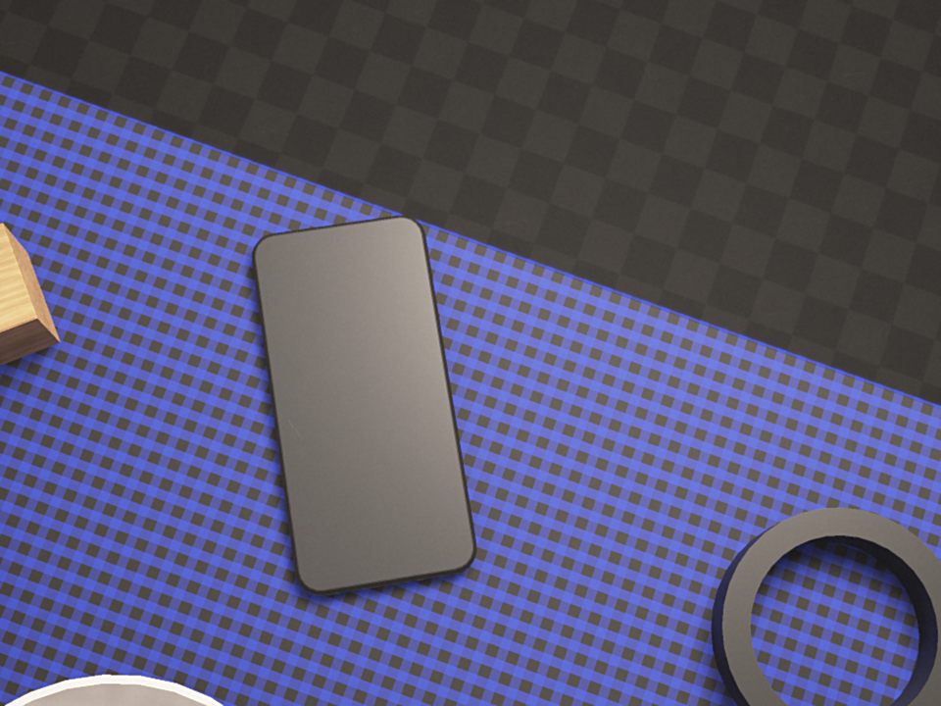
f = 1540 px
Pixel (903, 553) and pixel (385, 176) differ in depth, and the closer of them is pixel (903, 553).
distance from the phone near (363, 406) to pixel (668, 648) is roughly 6.4 inches
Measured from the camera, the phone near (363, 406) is 25.5 inches away.
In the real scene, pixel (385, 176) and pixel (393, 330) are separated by 39.6 inches, point to point.
